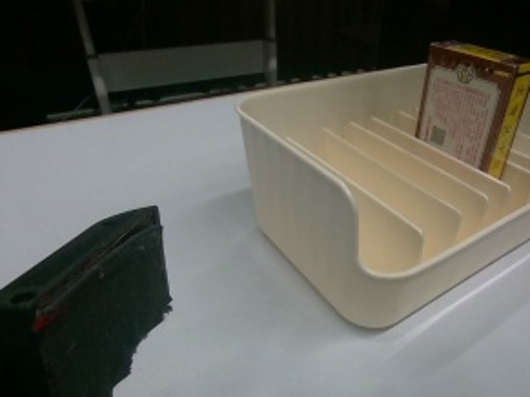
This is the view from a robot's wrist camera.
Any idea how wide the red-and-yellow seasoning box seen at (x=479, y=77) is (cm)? 6.5 centimetres
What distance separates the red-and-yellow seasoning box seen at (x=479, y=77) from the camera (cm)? 24.1 centimetres
